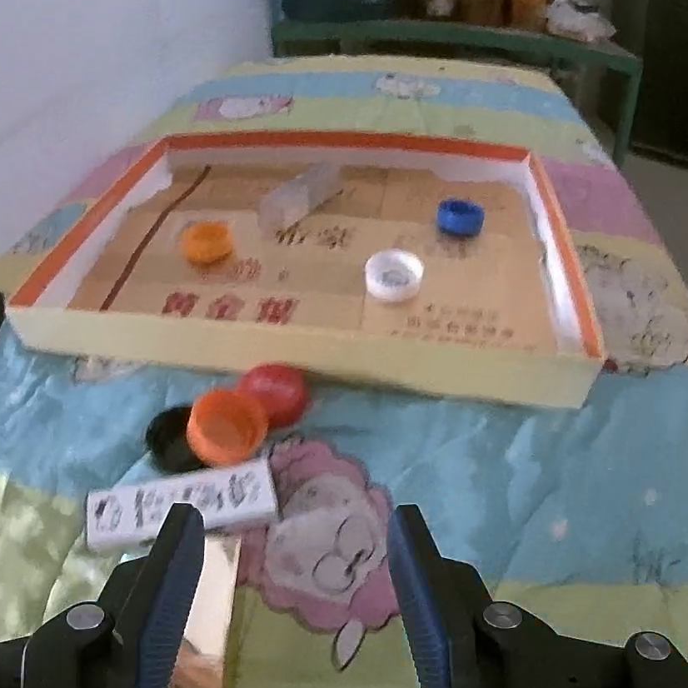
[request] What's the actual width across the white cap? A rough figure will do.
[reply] About 3 cm, judging by the image.
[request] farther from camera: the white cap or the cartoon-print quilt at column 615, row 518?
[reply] The white cap is the more distant one.
